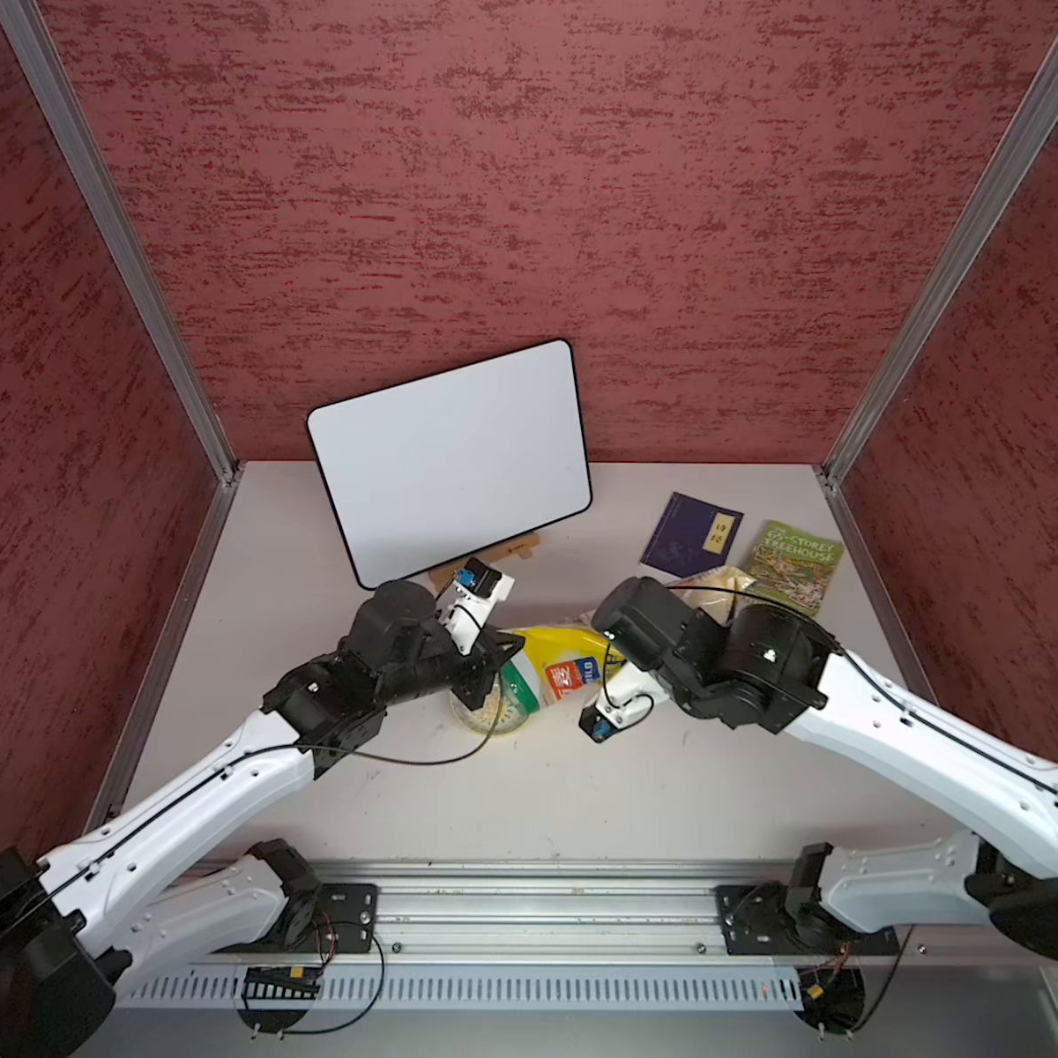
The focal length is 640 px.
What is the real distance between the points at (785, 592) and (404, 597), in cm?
70.0
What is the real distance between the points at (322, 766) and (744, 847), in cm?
60.1
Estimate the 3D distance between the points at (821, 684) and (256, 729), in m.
0.427
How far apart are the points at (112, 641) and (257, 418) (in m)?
0.467
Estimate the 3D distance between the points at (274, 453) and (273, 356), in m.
0.238
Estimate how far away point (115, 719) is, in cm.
93.0
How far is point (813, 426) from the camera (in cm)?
119.9
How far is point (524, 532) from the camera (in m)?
1.067
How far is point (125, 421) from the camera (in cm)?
94.5
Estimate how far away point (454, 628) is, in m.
0.651
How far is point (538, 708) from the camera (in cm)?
76.6
